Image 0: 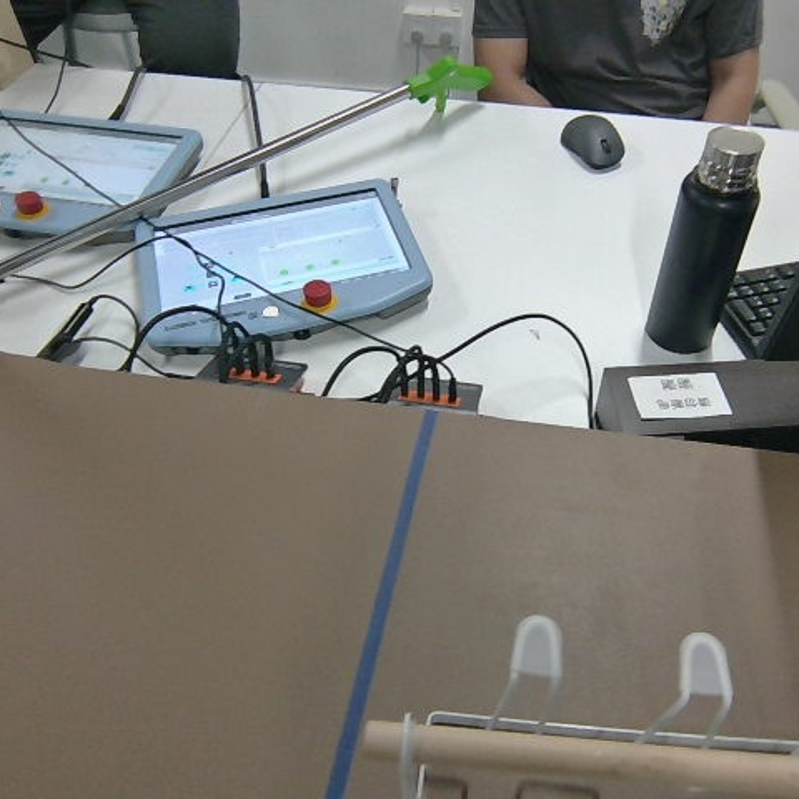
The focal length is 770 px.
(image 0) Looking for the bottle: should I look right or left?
right
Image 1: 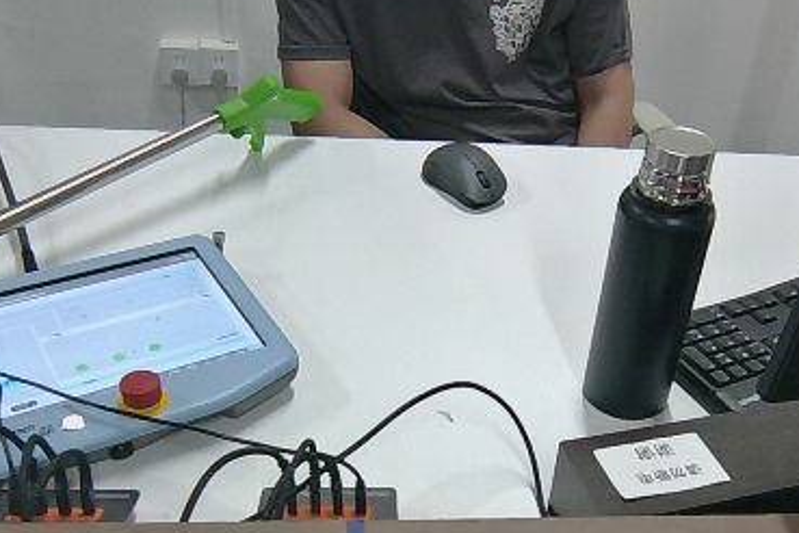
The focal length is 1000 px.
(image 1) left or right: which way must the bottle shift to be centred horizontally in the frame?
left
